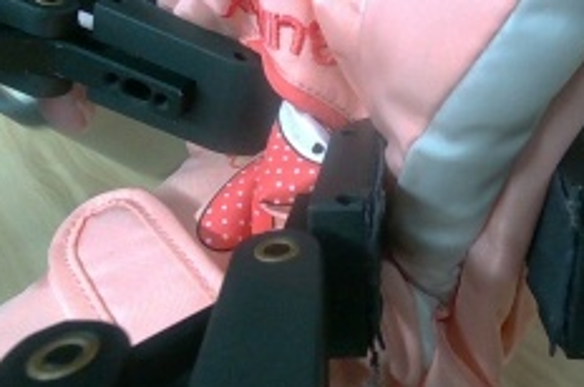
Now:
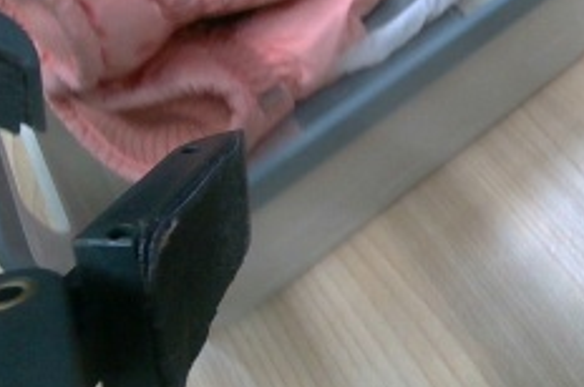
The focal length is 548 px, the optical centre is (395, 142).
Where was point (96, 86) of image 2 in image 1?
moved
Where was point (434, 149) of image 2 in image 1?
hidden
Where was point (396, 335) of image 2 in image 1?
hidden
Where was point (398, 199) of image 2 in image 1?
hidden
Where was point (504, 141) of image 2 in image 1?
out of view
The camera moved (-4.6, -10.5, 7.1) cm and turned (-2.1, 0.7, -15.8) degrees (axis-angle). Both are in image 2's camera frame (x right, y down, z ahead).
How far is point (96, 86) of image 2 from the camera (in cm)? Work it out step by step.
Same point in image 1: it moved, so can't triangulate
Depth ≈ 19.0 cm
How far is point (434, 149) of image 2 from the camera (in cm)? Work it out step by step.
Same point in image 1: hidden, so can't triangulate
Depth ≈ 23.4 cm
